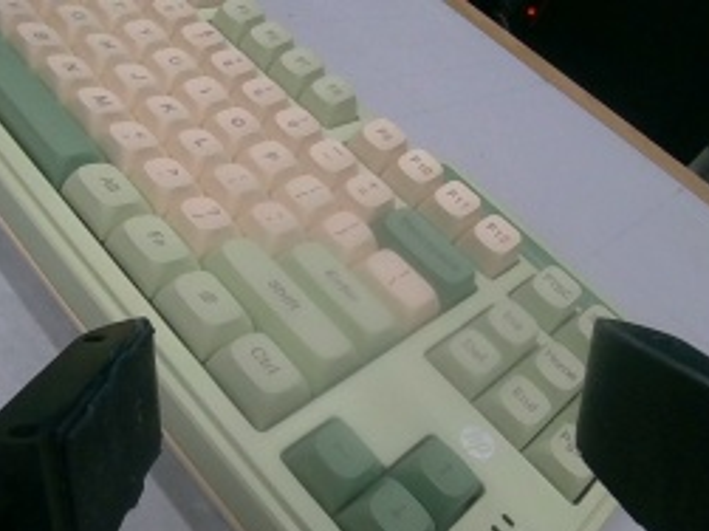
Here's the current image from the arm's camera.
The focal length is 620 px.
Does the green space bar appear to the left or to the right of the Ctrl key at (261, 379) in the frame?
left
Seen in the photo, is the keyboard at (224, 204) positioned left or right of the green space bar?
right
Tell me whether the keyboard at (224, 204) needs to go down or up in the image to reach the green space bar.
up
To get to the keyboard at (224, 204), does the Ctrl key need to travel up or down in the frame?
up
